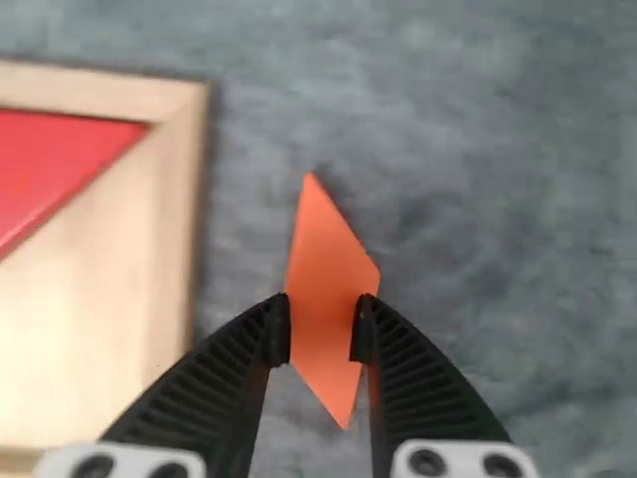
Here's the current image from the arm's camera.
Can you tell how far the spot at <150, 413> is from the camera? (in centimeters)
Approx. 8.3 cm
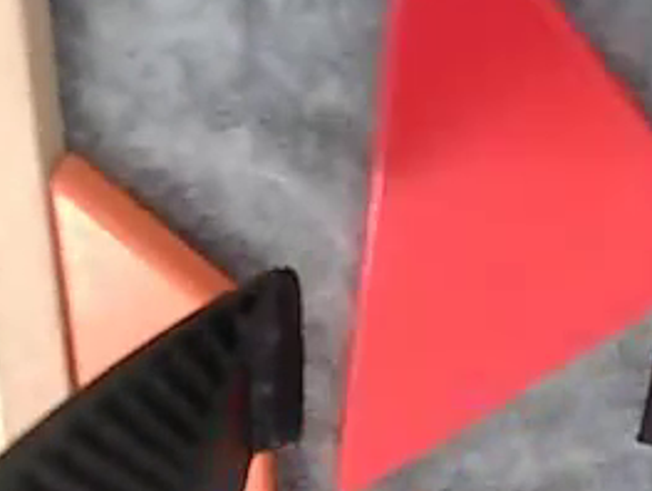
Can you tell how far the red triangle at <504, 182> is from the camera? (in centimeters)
Approx. 14.7 cm
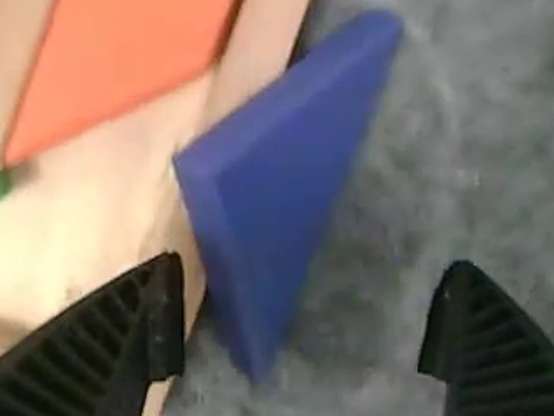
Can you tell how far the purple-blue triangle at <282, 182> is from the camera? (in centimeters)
Approx. 13.1 cm
